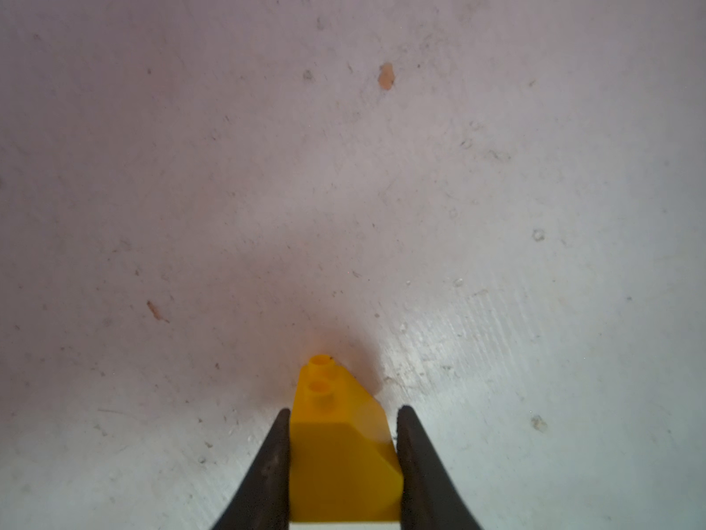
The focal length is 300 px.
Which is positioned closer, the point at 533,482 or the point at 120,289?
the point at 120,289

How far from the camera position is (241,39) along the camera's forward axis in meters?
0.090

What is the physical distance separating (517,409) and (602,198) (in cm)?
7.9

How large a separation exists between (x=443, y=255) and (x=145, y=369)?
11.0cm

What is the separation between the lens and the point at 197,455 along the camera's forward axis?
0.106m

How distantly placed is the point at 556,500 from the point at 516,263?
9.4 cm

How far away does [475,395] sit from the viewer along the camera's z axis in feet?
0.378

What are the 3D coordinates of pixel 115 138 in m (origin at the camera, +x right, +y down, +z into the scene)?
(-0.075, -0.037, 0.089)

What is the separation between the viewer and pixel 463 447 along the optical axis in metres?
0.118

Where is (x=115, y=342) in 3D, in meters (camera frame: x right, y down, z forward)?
(-0.081, 0.025, 0.097)

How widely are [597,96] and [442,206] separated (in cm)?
6.4

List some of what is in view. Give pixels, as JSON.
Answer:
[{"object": "yellow sloped brick", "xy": [337, 441]}]

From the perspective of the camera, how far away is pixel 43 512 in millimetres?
101

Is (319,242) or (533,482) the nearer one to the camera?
(319,242)

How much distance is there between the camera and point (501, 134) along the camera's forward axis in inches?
4.08

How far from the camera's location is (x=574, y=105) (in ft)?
0.347

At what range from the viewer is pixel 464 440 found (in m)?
0.117
